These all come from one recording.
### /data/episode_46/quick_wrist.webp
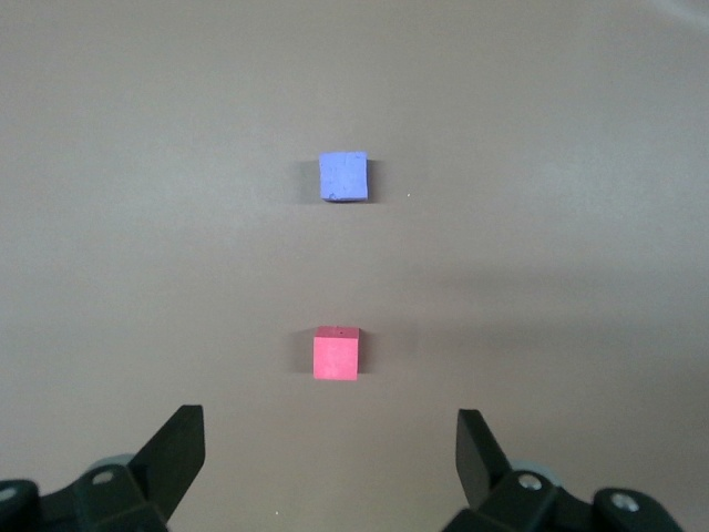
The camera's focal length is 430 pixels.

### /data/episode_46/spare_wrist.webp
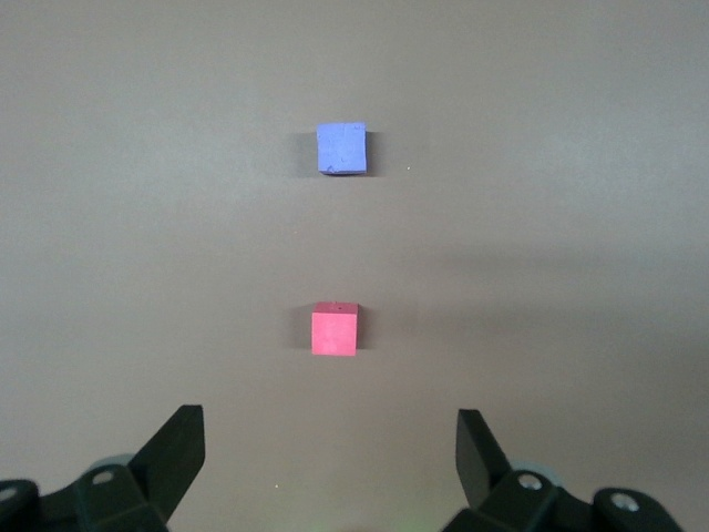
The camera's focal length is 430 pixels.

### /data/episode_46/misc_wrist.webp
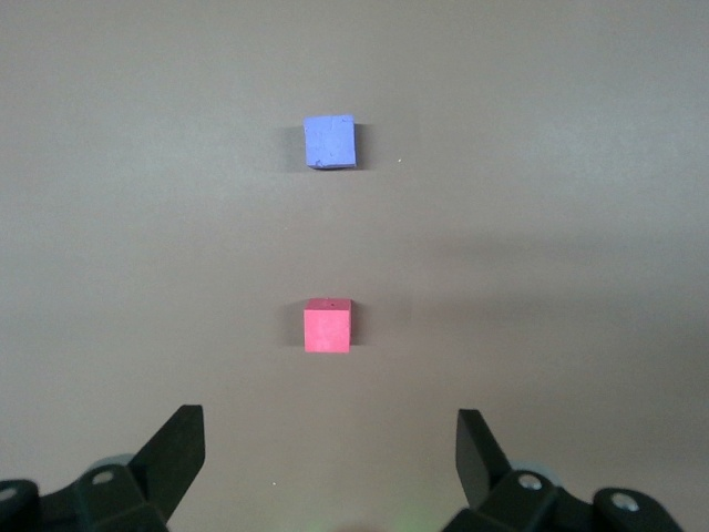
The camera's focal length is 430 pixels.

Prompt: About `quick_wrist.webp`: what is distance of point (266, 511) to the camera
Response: 674 mm

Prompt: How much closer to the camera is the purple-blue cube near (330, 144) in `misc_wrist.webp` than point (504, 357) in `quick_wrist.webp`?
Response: 111 mm

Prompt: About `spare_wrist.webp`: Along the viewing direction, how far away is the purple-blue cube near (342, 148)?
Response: 540 mm

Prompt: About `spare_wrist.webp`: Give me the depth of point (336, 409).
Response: 660 mm

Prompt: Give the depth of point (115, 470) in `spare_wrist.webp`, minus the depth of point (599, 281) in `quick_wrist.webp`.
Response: -512 mm

